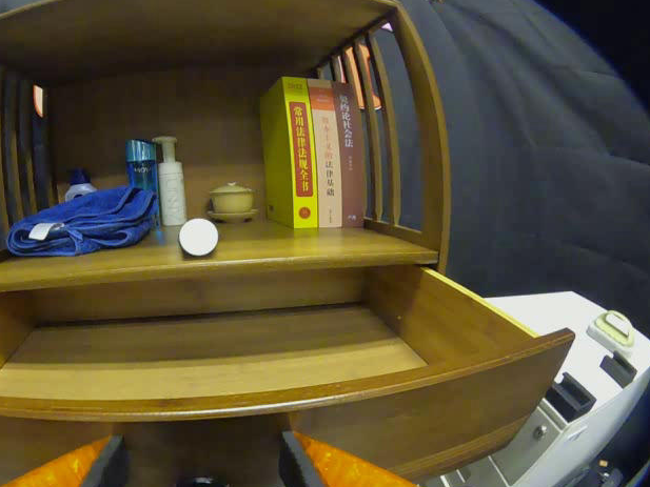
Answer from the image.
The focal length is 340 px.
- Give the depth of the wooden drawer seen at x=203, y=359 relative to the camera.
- 13.5 inches
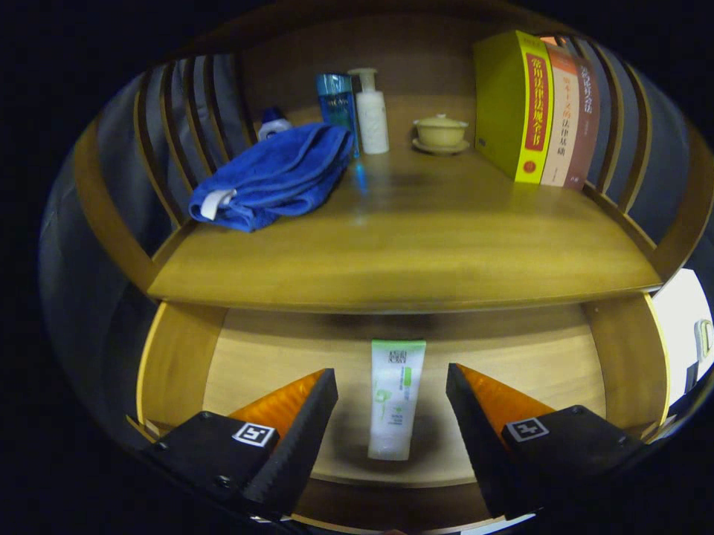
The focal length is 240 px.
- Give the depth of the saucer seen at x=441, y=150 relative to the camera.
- 11.7 inches
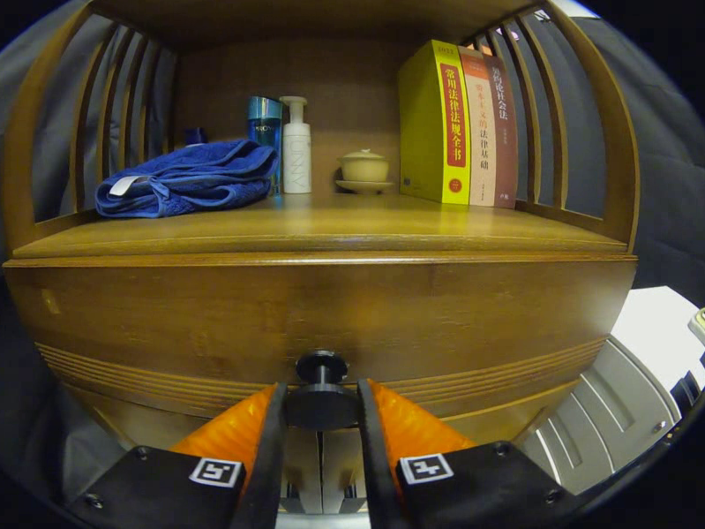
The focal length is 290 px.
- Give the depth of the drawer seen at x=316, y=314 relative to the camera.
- 5.4 inches
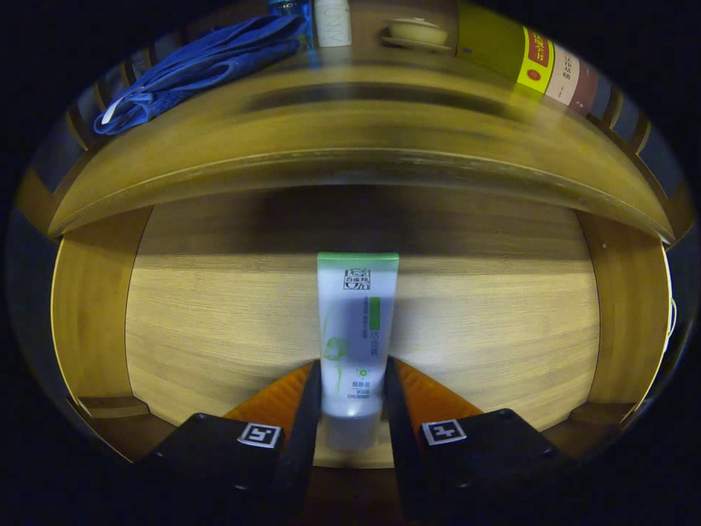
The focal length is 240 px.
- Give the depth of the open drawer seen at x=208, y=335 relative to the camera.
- 6.5 inches
